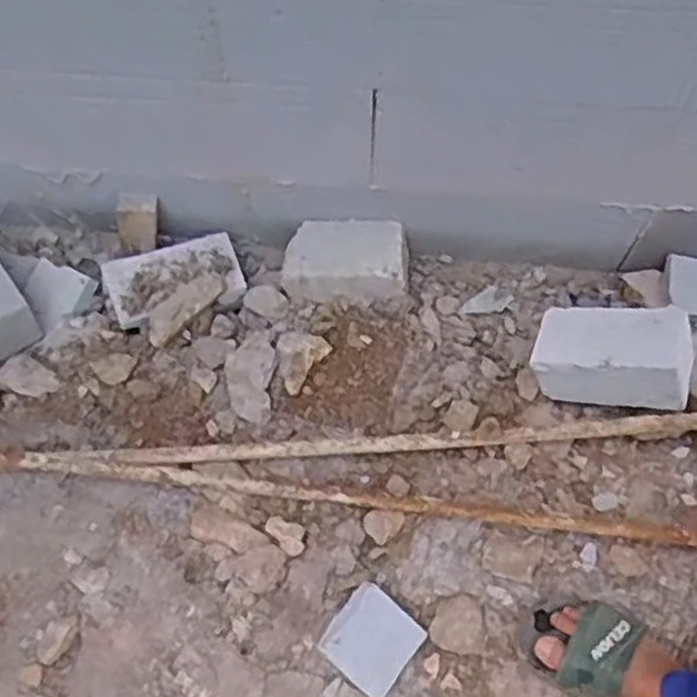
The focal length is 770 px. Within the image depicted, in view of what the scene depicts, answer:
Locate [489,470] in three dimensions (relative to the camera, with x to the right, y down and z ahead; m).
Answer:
(0.193, 0.167, 1.059)

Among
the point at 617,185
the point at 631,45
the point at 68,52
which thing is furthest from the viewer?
the point at 617,185

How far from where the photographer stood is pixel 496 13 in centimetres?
81.9

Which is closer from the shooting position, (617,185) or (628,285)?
(617,185)

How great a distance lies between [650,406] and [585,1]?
1.835 feet

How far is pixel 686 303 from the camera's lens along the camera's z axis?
51.26 inches

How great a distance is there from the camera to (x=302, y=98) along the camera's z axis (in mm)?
965

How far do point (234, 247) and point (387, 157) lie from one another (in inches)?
13.10

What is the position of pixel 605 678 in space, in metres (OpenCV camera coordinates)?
(0.301, 0.387, 0.908)

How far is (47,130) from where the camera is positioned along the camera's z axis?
106.2 centimetres

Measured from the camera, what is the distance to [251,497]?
3.352 ft

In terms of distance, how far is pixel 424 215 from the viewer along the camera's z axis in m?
1.17

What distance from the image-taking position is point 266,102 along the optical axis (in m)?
0.97

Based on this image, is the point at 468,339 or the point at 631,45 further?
the point at 468,339

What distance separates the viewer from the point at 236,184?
44.84 inches

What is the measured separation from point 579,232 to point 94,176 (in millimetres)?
739

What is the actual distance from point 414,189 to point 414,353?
0.25 metres

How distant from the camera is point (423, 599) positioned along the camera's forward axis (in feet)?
3.28

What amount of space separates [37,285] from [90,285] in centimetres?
8.0

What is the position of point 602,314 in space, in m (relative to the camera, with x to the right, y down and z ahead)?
(0.358, -0.048, 1.083)

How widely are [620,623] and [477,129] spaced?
2.081 feet

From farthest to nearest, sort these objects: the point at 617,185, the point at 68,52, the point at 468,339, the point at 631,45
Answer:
1. the point at 468,339
2. the point at 617,185
3. the point at 68,52
4. the point at 631,45

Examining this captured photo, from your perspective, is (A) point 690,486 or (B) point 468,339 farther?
(B) point 468,339
